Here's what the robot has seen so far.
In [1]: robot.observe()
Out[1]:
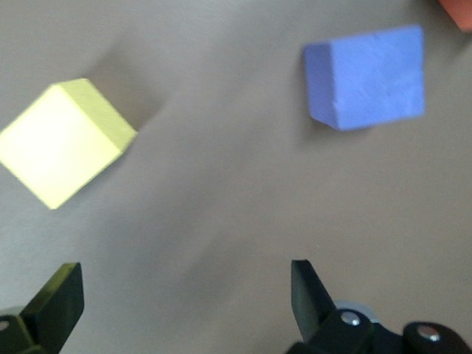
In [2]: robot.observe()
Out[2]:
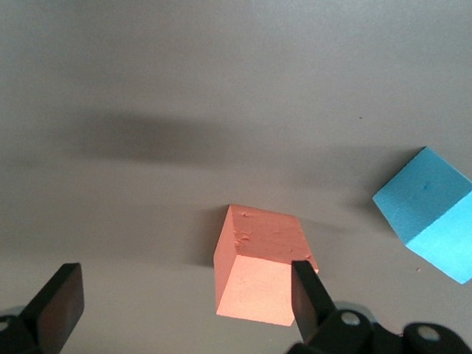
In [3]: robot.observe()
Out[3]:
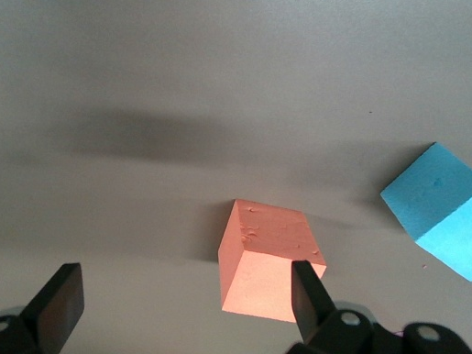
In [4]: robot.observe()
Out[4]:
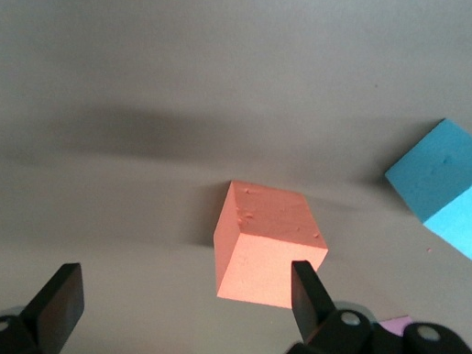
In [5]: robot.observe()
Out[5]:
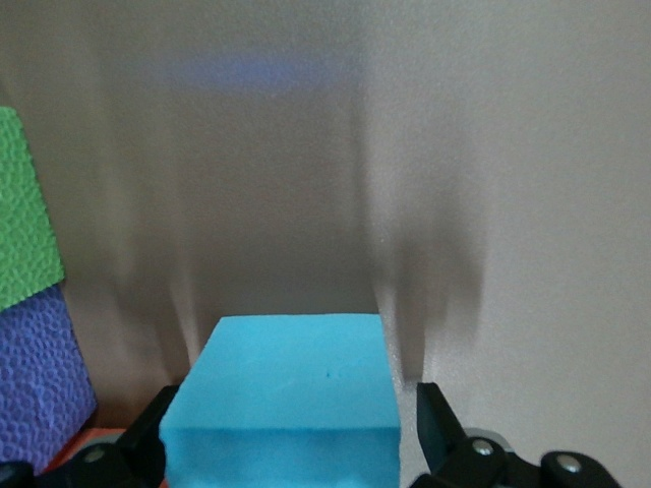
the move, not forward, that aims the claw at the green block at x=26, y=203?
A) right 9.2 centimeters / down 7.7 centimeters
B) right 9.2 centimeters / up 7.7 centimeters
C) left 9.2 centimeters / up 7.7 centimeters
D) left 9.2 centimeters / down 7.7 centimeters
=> C) left 9.2 centimeters / up 7.7 centimeters
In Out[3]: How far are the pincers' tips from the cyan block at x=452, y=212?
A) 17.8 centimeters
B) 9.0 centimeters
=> A) 17.8 centimeters
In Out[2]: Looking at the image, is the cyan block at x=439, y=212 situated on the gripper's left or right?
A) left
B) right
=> B) right
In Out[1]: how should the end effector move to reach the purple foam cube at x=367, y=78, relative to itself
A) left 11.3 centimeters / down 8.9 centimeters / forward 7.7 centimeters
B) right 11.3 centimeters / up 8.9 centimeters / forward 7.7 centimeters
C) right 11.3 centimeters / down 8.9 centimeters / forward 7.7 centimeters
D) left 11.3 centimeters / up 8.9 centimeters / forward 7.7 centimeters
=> B) right 11.3 centimeters / up 8.9 centimeters / forward 7.7 centimeters
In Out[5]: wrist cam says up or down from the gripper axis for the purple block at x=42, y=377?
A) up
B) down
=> A) up
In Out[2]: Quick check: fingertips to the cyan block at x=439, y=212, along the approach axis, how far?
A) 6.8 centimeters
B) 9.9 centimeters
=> A) 6.8 centimeters
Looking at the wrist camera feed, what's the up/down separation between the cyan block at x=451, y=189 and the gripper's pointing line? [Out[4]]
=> Up 2.0 centimeters
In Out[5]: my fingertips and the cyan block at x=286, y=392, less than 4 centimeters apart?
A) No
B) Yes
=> A) No
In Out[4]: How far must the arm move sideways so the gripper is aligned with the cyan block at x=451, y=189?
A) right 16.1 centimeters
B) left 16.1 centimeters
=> A) right 16.1 centimeters
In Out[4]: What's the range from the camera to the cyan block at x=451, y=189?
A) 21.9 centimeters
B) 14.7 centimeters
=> A) 21.9 centimeters
